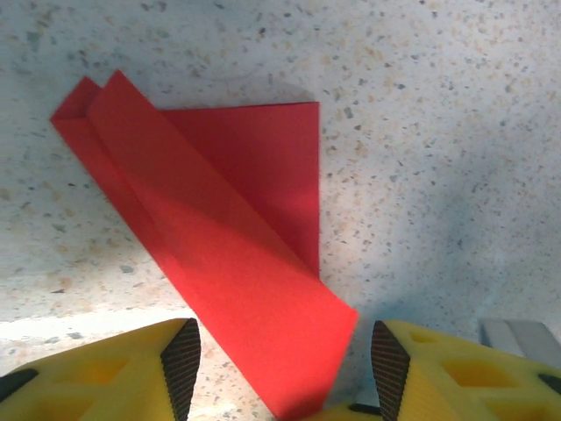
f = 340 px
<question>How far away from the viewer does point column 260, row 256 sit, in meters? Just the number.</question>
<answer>0.128</answer>
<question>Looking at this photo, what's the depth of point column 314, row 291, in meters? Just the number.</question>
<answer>0.144</answer>
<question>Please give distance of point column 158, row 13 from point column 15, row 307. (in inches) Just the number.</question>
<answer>3.7</answer>
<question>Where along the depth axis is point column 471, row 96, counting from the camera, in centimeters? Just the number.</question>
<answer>16.2</answer>
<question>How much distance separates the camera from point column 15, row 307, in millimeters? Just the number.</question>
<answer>100</answer>
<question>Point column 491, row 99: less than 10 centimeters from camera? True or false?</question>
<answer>false</answer>
